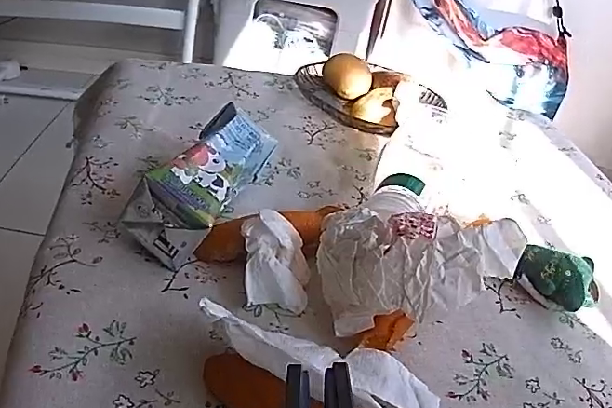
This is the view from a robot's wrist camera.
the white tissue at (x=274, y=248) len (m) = 0.051
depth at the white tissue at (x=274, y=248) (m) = 0.310
